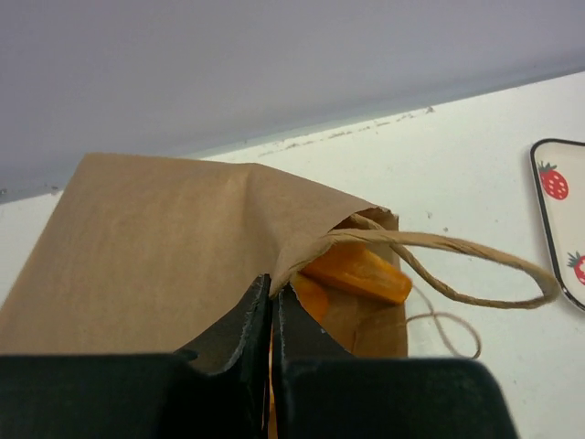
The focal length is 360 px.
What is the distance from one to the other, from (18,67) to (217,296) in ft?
1.02

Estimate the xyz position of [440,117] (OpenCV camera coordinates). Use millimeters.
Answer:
(222, -164, 556)

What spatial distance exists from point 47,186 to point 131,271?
0.25 m

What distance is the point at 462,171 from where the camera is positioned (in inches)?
19.75

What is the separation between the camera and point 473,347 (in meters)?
0.38

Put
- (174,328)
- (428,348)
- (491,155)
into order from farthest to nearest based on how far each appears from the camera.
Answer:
(491,155)
(428,348)
(174,328)

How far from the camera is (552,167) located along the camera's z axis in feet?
1.65

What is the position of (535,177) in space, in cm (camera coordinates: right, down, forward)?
(32.2, -6.0, 47.9)

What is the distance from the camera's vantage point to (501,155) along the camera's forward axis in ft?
1.70

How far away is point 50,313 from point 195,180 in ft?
0.64

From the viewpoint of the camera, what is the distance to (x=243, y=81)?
460 mm

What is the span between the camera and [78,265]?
36.6 cm

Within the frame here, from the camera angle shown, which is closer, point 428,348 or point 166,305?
point 166,305

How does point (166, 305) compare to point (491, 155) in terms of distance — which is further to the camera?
point (491, 155)

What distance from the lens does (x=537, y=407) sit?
0.35 meters

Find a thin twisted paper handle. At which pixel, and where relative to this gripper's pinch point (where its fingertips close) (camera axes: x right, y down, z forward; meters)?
(484, 267), offset (0.234, 0.030, 0.279)

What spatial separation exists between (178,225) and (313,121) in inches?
11.09

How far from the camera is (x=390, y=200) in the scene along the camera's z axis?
477mm
